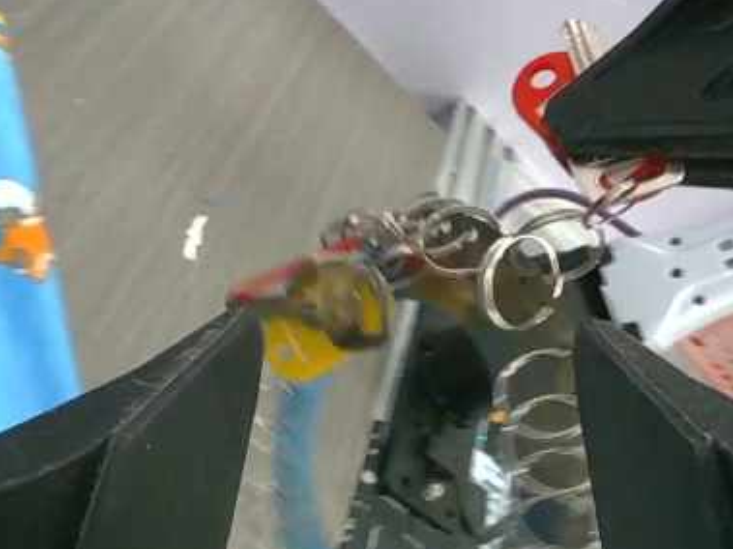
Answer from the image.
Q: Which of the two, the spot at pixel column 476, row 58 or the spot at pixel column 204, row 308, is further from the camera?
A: Between the spot at pixel column 476, row 58 and the spot at pixel column 204, row 308, the object deeper in the scene is the spot at pixel column 476, row 58.
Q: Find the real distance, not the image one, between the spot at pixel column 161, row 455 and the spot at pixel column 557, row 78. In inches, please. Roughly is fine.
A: Measured point to point, the spot at pixel column 161, row 455 and the spot at pixel column 557, row 78 are 5 in apart.
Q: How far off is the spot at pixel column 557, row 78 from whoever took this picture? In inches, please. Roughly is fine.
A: The spot at pixel column 557, row 78 has a depth from the camera of 7 in.
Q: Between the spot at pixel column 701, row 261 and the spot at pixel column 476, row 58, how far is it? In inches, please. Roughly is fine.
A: The distance of the spot at pixel column 476, row 58 from the spot at pixel column 701, row 261 is about 14 in.
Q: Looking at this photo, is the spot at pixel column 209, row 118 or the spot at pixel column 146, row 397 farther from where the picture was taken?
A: Seen from the camera, of the spot at pixel column 209, row 118 and the spot at pixel column 146, row 397 the further one is the spot at pixel column 209, row 118.
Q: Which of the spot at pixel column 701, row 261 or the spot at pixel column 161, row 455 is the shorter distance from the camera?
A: Looking at the spot at pixel column 701, row 261 and the spot at pixel column 161, row 455, what sits nearer the lens is the spot at pixel column 161, row 455.
